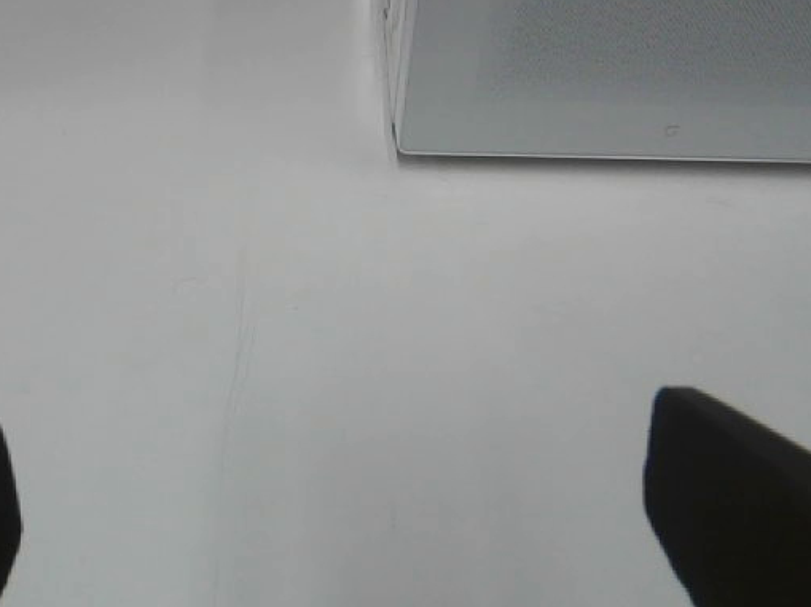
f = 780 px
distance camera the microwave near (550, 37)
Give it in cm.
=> 45.6 cm
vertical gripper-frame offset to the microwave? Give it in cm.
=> 3.4 cm up
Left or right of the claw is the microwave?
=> right
